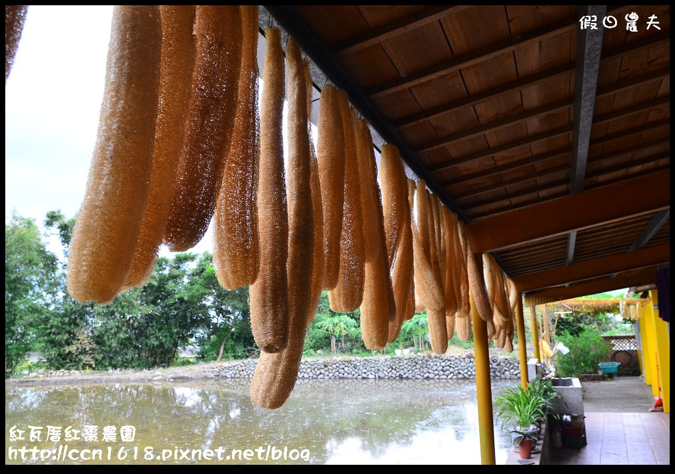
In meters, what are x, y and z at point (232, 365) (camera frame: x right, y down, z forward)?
(-5.55, 6.80, 25.27)

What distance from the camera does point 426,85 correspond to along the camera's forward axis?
2359 millimetres

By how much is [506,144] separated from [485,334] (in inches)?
103

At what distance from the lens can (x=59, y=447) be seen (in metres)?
15.7

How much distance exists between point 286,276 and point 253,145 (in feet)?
0.86

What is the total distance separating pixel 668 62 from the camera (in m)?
2.59

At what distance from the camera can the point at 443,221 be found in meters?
3.29

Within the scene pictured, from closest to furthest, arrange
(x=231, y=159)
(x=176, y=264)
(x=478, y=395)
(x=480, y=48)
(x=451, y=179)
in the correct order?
(x=231, y=159)
(x=480, y=48)
(x=451, y=179)
(x=478, y=395)
(x=176, y=264)

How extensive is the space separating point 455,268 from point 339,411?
16.9m

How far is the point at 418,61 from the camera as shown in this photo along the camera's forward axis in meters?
2.15

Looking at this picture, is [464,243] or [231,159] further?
[464,243]

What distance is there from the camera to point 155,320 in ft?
68.9

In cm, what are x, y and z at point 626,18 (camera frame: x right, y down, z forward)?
(132, -100, 218)

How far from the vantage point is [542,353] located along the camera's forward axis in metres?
18.2

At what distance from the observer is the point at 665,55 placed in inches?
99.7

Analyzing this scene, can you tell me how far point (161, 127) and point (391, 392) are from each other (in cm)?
2299

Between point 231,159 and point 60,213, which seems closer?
point 231,159

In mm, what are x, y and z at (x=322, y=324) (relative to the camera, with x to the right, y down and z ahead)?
(-864, 4870, 26688)

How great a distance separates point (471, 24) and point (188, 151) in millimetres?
1623

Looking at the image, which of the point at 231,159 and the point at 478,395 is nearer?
the point at 231,159

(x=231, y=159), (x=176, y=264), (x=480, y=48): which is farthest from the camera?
(x=176, y=264)

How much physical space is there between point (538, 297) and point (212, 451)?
400 inches

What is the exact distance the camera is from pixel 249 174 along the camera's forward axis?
0.90 metres
